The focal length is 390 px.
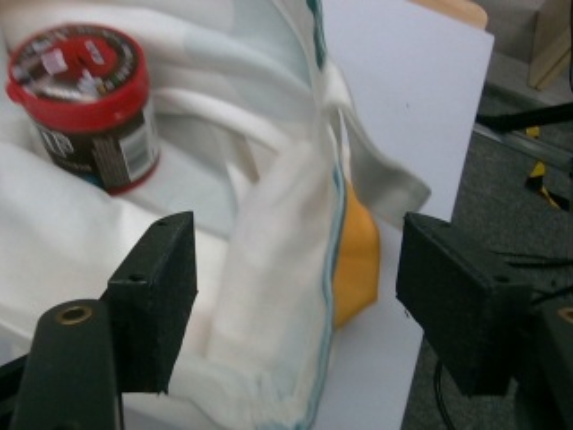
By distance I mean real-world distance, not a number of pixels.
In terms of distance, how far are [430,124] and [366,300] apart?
0.560ft

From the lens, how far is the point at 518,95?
1.385 m

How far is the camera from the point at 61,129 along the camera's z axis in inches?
7.10

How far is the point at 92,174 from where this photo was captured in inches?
8.31

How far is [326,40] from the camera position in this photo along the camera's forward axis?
352 mm

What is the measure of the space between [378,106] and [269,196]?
0.171 m

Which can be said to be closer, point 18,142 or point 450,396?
point 18,142

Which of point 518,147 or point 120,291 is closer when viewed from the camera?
point 120,291

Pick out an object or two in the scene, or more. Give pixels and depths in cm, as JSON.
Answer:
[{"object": "red-lidded candy jar", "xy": [86, 103], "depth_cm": 17.3}]

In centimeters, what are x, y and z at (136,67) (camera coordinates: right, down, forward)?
(-7.5, -7.4, 19.0)

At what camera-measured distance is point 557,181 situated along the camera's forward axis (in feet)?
3.960

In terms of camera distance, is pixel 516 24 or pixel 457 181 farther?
pixel 516 24

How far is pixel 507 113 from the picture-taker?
132.9 cm

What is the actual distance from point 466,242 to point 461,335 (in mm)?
20

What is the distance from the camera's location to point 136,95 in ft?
0.622

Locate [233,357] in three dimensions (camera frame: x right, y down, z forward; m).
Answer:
(-0.023, 0.061, 0.165)

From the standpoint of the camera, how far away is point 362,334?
0.217 metres

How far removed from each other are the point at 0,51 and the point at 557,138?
149.4 centimetres
